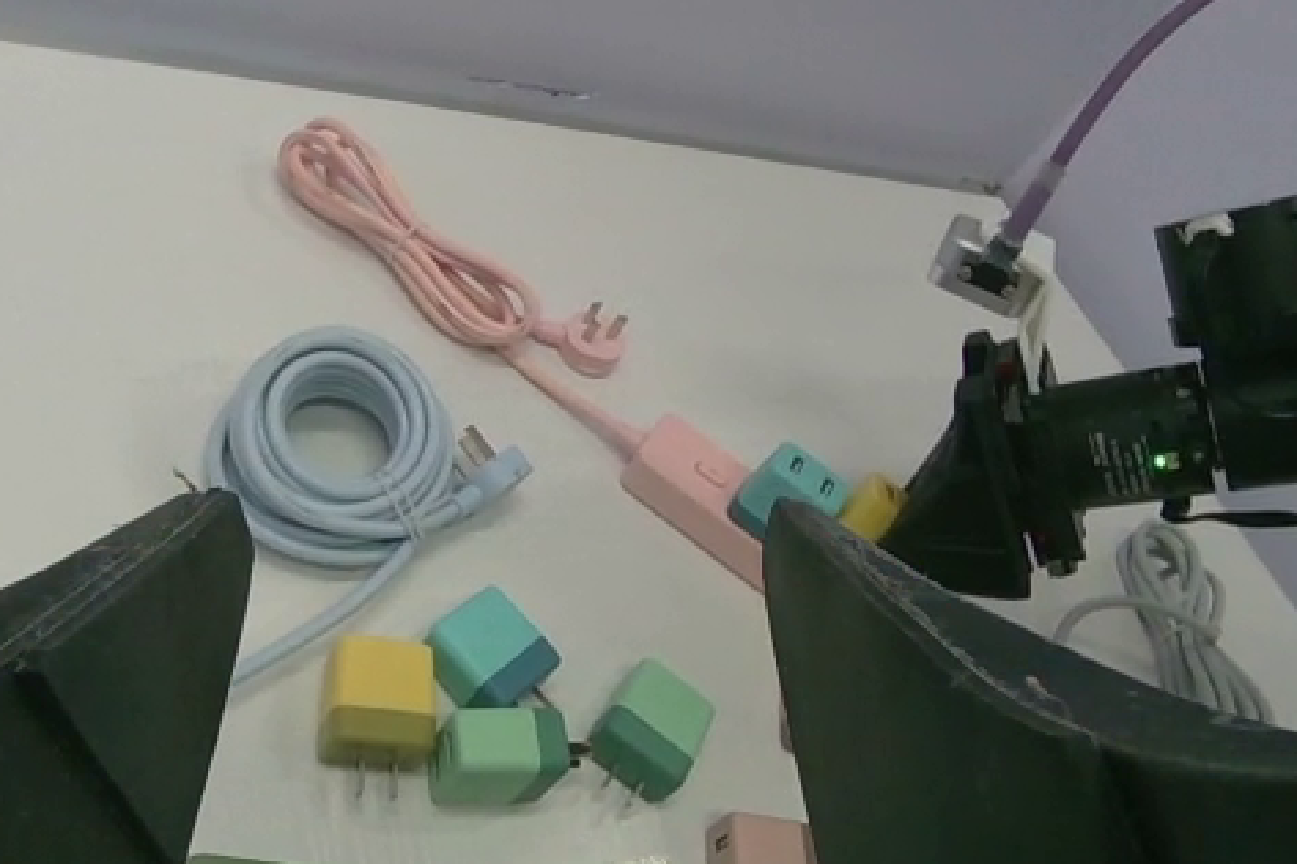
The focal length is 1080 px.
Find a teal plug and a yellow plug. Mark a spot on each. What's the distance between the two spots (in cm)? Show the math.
Teal plug: pixel (648, 739), depth ≈ 44.7 cm
Yellow plug: pixel (379, 706), depth ≈ 40.8 cm
Difference in the image plane ≈ 10.9 cm
Depth difference = 44.7 − 40.8 = 3.9 cm
Straight-line distance = √(difference in the image plane² + depth difference²) = √(10.9² + 3.9²) = 11.6 cm
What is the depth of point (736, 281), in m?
0.723
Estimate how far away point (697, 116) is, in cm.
84.6
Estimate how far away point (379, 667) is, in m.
0.419
